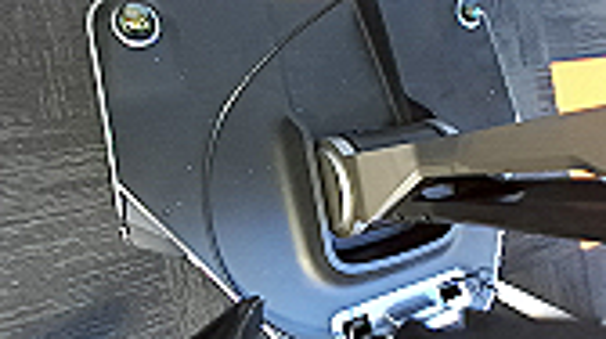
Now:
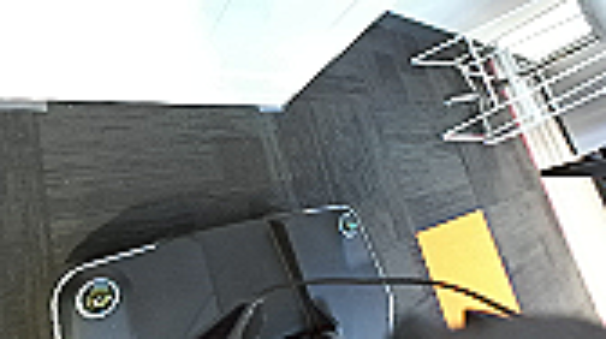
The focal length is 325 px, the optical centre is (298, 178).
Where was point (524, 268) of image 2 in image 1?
out of view
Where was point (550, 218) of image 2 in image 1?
out of view
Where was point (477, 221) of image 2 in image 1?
out of view
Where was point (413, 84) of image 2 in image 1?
out of view
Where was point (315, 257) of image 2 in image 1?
[416, 43]
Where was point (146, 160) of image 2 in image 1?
out of view
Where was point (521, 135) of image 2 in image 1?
out of view
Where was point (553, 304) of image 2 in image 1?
out of view
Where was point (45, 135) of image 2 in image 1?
out of view
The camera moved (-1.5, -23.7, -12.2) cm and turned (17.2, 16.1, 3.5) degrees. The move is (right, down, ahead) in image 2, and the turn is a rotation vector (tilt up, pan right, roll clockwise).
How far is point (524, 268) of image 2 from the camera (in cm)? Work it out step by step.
In image 1: out of view, so can't triangulate
Depth ≈ 183.4 cm
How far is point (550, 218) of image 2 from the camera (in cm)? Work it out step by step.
In image 1: out of view, so can't triangulate
Depth ≈ 228.6 cm
